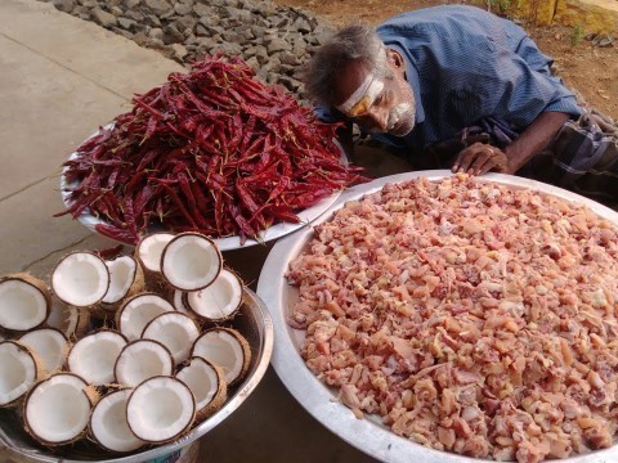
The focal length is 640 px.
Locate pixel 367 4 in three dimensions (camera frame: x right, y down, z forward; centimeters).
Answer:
(51, -198, 553)

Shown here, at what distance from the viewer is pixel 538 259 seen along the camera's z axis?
2.18 metres

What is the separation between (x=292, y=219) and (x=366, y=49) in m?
0.77

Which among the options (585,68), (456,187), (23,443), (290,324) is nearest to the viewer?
(23,443)

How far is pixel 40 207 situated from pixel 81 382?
1959 millimetres

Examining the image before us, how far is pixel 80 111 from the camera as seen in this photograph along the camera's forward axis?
4342mm

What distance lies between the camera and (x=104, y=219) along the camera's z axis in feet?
8.84

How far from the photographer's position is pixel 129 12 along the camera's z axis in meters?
5.61

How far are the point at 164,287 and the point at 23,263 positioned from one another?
4.33ft

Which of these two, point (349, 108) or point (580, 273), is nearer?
point (580, 273)

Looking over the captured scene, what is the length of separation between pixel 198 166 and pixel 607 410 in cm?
174

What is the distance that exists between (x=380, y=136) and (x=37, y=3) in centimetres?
396

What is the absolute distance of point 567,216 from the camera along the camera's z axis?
2.45m

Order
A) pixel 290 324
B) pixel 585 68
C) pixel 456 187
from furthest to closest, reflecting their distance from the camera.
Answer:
pixel 585 68 > pixel 456 187 > pixel 290 324

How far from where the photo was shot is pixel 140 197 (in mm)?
2661

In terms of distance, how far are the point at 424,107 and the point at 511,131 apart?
44 centimetres

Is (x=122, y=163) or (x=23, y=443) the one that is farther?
(x=122, y=163)

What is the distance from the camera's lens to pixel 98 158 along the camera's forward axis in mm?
2881

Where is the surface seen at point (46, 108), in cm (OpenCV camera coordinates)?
(-173, -82, 435)

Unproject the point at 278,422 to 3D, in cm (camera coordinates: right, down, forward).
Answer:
(-11, 71, 239)

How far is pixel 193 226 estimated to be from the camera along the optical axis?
2586mm

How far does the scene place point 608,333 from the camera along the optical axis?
1956 mm

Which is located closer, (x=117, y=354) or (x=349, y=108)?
(x=117, y=354)
